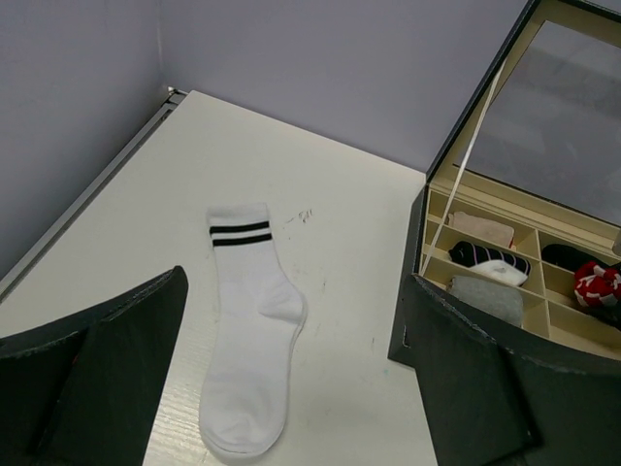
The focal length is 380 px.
Which is nearest the camera out of pixel [134, 409] and pixel [427, 108]?
Pixel [134, 409].
Which has the larger distance to the camera, pixel [156, 316] or pixel [176, 387]?
Pixel [176, 387].
What's the range from the camera to pixel [236, 360] (inches)? Roughly is fine.
Around 15 in.
Between pixel [156, 316] and pixel [236, 360], what's the distance (inches)? Roughly is fine.
Around 11 in.
Between pixel [93, 255] and pixel [427, 108], how far is it (inches)? Roughly is fine.
Around 18 in.
